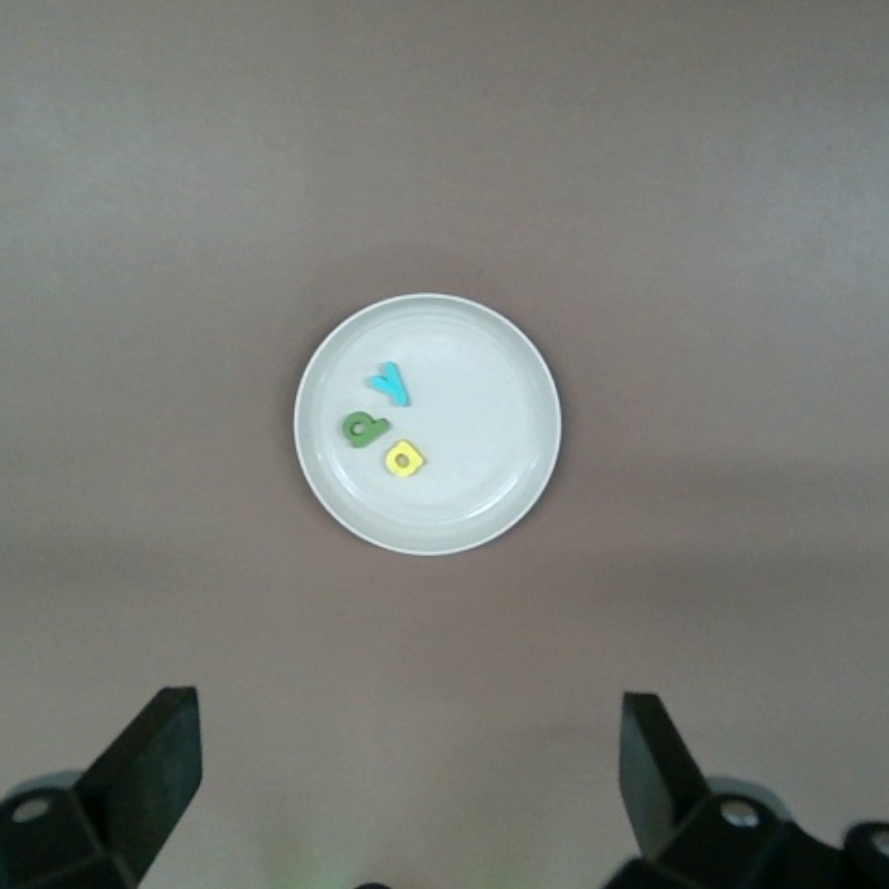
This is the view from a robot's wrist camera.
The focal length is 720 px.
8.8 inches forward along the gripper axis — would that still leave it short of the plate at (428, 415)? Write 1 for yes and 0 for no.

1

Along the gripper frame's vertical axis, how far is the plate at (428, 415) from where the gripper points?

up: 1.5 inches

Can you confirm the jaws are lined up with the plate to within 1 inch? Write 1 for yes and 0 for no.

0

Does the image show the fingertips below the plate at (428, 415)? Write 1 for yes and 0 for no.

1

